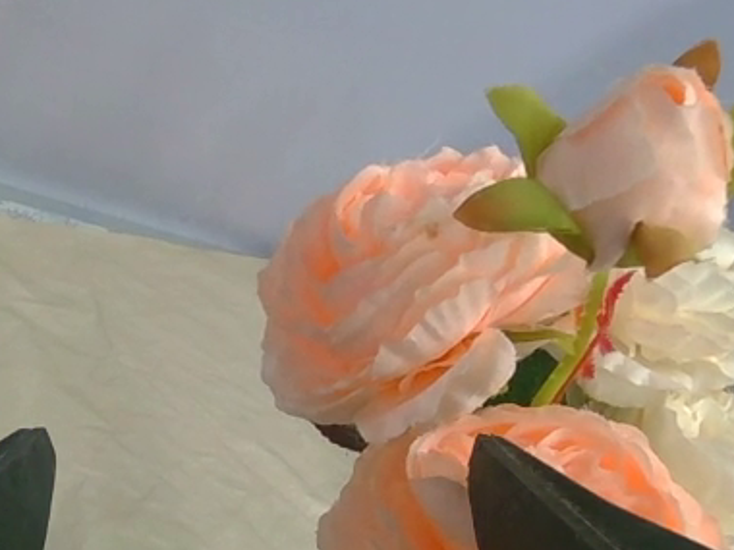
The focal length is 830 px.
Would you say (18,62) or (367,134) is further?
(367,134)

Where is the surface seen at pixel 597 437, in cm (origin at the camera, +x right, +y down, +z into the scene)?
(4.2, 3.0, 15.7)

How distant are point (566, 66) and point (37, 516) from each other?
0.833m

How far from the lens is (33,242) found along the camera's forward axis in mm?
718

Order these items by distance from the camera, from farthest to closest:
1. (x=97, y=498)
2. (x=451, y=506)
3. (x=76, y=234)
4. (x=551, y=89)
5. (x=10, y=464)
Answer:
(x=551, y=89) → (x=76, y=234) → (x=97, y=498) → (x=451, y=506) → (x=10, y=464)

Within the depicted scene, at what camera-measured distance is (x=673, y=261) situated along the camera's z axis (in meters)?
0.129

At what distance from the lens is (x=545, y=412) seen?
0.163 meters

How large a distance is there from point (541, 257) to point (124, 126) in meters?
0.681

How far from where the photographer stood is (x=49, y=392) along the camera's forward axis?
2.014 feet

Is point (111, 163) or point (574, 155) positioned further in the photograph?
point (111, 163)

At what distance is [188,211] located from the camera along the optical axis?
34.12 inches

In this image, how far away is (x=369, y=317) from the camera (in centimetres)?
15.3

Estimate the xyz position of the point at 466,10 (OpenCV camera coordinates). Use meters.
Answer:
(0.088, -0.241, 0.799)

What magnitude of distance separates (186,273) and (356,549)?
0.688 m

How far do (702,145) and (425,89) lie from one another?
746mm

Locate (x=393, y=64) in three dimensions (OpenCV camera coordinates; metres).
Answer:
(0.022, -0.199, 0.817)

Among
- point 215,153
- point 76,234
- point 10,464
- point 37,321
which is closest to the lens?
point 10,464

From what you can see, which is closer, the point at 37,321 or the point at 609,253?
the point at 609,253

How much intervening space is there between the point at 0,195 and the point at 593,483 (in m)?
0.713

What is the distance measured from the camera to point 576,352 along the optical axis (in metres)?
0.169

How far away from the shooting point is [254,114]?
807 millimetres

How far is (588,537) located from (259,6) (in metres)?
0.692

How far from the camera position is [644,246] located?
0.416 ft
